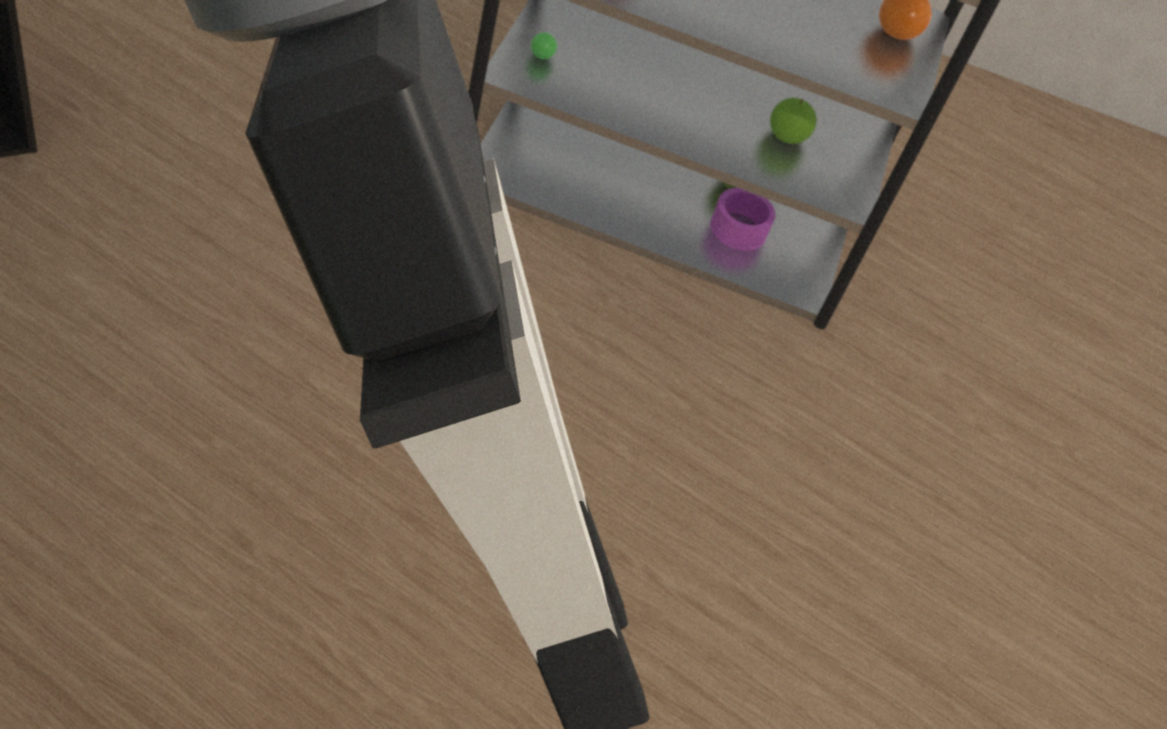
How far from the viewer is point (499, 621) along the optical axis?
1.621 metres

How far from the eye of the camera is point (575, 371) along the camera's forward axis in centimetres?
190.3

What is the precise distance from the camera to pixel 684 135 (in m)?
1.950

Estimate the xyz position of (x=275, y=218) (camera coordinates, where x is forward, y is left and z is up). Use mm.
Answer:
(1971, 464, 221)

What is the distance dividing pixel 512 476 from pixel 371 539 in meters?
1.467

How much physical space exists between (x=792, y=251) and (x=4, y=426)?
120.7cm

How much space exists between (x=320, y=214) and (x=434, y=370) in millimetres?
28

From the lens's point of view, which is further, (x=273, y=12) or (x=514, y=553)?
(x=514, y=553)

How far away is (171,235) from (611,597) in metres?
1.740

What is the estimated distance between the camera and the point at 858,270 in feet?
7.109

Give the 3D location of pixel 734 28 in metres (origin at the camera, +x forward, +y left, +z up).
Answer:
(1.800, -0.208, 0.463)

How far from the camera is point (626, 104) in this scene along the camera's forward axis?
1.968 m

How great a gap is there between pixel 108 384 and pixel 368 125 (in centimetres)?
166.2

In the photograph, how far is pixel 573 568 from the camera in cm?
24.8

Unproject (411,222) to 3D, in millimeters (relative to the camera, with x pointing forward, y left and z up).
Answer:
(181, 24, 20)

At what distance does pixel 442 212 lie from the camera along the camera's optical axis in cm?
18.1

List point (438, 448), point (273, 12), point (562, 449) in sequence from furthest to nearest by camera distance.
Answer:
point (562, 449) > point (438, 448) > point (273, 12)

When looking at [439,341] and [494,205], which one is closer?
[439,341]

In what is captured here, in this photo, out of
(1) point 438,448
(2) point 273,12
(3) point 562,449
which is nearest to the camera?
(2) point 273,12

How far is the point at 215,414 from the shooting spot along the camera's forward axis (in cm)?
172.8

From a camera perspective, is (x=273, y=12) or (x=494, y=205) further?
(x=494, y=205)

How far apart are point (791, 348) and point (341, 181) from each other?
187.9 cm

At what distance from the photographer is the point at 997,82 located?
260.3 cm
